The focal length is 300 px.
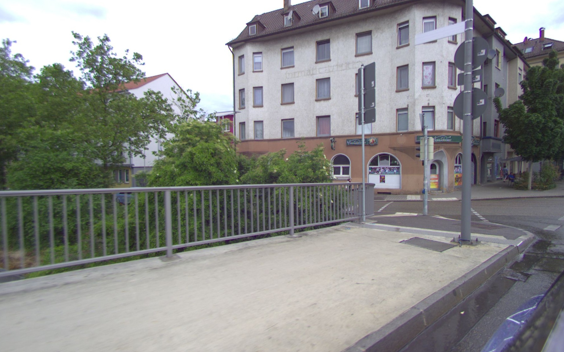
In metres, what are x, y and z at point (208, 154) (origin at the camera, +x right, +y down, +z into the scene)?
(-2.82, -0.78, 11.25)

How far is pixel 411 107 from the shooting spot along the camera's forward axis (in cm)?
2183

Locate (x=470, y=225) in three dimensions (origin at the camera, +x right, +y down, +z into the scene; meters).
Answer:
(4.53, 1.15, 7.17)

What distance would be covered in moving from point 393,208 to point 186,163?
372 inches

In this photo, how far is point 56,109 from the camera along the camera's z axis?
23461 millimetres

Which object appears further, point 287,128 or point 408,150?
point 287,128

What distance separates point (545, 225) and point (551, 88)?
62.1 feet

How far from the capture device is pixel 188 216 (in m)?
10.8

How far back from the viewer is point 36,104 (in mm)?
19676

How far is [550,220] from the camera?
32.8 feet

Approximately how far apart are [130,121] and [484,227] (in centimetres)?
1960

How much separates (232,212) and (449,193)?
16.6 metres

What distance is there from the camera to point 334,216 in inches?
388

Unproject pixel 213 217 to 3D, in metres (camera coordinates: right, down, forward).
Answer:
(-2.63, 1.53, 11.29)

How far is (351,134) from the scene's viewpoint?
24293 mm

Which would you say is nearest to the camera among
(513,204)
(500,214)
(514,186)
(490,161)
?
(500,214)

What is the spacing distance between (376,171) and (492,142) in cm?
1237

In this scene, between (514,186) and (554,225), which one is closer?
(554,225)

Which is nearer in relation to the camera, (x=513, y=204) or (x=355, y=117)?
(x=513, y=204)

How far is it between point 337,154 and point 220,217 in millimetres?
19968

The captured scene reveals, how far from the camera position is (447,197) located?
65.1 feet

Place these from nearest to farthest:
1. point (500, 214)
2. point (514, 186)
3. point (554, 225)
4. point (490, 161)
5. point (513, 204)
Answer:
1. point (554, 225)
2. point (500, 214)
3. point (513, 204)
4. point (514, 186)
5. point (490, 161)

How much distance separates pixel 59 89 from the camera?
20256 mm
